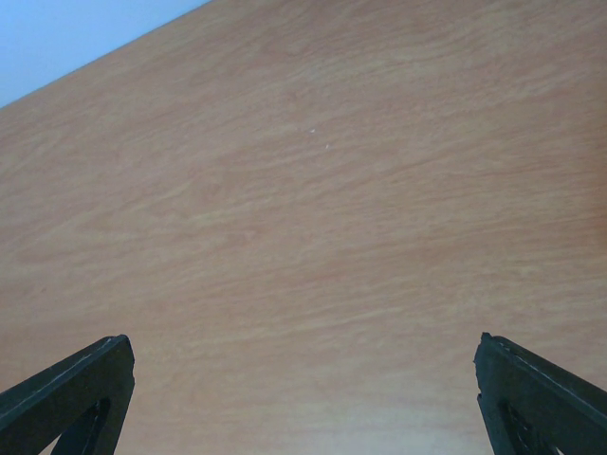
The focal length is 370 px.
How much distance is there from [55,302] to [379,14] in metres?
0.432

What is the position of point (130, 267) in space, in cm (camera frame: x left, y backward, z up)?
(17.0, -37.1, -4.3)

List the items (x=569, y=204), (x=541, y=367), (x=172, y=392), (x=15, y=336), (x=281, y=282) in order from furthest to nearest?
(x=15, y=336) → (x=172, y=392) → (x=281, y=282) → (x=569, y=204) → (x=541, y=367)

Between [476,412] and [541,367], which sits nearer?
[541,367]

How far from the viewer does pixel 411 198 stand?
0.922ft

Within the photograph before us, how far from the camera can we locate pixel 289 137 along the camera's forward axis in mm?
318

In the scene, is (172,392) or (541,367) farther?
(172,392)

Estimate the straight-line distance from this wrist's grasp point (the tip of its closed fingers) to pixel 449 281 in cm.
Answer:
20.4

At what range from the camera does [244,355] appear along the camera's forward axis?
32.3 centimetres

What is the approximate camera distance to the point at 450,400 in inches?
10.42

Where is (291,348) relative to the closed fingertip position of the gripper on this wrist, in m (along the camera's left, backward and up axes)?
(0.008, -0.213, -0.068)

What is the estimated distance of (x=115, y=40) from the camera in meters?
0.380

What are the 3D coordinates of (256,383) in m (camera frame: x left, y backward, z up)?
(0.038, -0.318, -0.136)

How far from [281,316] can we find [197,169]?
155 millimetres

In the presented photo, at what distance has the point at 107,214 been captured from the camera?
384 mm

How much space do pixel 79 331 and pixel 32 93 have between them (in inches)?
11.12

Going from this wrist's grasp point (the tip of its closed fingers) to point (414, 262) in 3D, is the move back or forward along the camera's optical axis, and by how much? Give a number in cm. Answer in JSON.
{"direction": "forward", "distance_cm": 18.2}

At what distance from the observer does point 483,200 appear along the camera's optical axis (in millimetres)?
264

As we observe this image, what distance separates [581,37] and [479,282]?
178 millimetres

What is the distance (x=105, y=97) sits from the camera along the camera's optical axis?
393 mm

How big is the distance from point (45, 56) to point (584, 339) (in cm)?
53.2

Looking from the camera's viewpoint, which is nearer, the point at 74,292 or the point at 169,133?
the point at 169,133

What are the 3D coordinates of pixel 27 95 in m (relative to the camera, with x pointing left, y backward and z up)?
(0.324, -0.436, 0.153)

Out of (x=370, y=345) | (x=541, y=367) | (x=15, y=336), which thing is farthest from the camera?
(x=15, y=336)

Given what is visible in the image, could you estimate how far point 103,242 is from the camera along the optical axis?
1.262ft

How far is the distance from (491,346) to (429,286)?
19.4 cm

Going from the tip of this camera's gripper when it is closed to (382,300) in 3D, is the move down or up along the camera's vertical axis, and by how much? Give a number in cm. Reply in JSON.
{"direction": "down", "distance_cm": 2.4}
